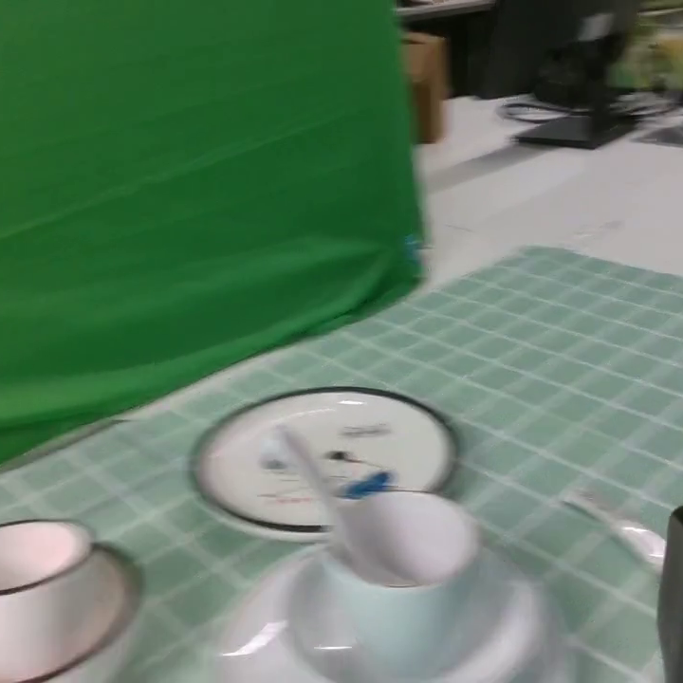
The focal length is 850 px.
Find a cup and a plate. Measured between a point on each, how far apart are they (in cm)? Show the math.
Cup: pixel (408, 618), depth: about 39.3 cm
Plate: pixel (374, 434), depth: about 65.7 cm
Gap in the image plane: about 6.3 cm
Depth gap = 65.7 - 39.3 = 26.4 cm
Distance = sqrt(gap in the image plane^2 + depth gap^2) = sqrt(6.3^2 + 26.4^2) = 27.1 cm
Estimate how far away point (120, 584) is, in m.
0.445
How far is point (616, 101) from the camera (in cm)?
186.3
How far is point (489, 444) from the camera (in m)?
0.653
